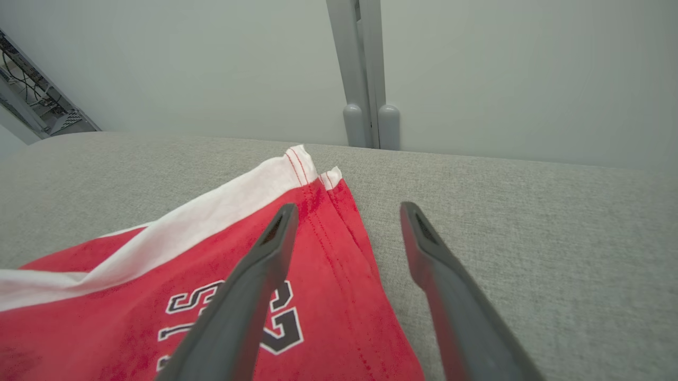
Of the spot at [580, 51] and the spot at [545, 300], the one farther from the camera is the spot at [580, 51].
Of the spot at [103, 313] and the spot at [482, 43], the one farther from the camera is the spot at [482, 43].
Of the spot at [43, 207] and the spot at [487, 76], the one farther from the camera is the spot at [487, 76].
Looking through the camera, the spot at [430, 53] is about 38.5cm away.
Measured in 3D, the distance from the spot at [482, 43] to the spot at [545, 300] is 35.3cm.
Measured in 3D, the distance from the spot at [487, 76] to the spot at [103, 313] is 49.5cm.
